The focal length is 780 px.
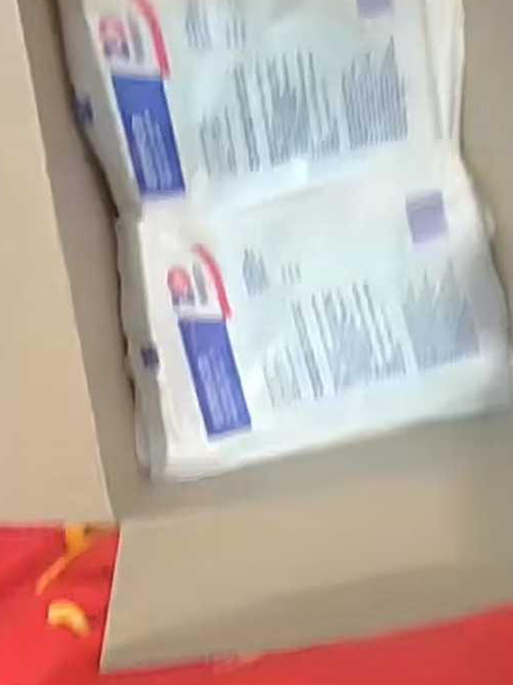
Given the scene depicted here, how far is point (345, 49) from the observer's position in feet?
1.248

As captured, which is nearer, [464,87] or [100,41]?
[100,41]

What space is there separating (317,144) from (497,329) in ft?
0.431

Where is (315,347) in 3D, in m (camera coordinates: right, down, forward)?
(0.031, 0.002, 0.393)

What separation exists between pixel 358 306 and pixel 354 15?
143 mm

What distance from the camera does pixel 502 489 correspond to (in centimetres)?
31.1

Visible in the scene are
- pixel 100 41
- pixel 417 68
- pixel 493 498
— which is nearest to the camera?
pixel 493 498

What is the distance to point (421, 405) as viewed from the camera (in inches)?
15.32

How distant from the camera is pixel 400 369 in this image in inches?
15.41

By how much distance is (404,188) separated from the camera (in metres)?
0.378

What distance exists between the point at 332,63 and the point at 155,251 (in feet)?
0.418

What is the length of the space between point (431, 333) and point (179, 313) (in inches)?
4.99

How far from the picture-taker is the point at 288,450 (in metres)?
0.394

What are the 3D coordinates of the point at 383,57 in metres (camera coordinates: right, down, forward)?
(0.065, -0.144, 0.387)

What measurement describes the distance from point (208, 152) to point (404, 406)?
15.9cm

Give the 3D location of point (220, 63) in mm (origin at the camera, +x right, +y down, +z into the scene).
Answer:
(-16, -132, 369)

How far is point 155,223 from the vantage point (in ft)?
1.273

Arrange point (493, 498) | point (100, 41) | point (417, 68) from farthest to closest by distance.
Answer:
point (417, 68), point (100, 41), point (493, 498)

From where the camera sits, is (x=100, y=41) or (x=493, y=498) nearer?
(x=493, y=498)

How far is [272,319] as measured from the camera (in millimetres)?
391

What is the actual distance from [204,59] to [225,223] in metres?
0.077

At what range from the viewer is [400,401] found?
15.40 inches
